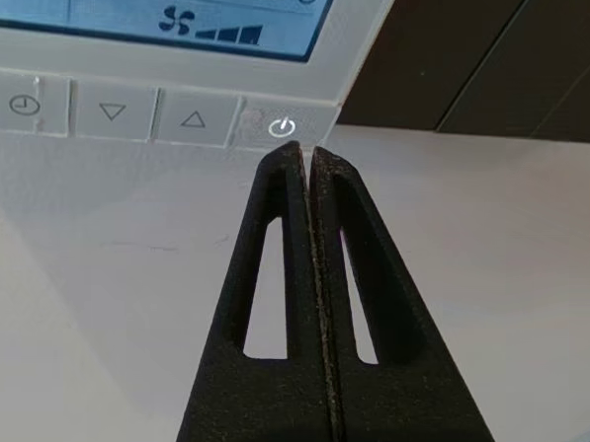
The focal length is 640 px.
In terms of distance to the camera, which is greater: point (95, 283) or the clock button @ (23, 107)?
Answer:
point (95, 283)
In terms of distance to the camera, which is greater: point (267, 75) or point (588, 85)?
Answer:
point (588, 85)
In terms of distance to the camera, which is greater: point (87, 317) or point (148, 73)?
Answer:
point (87, 317)
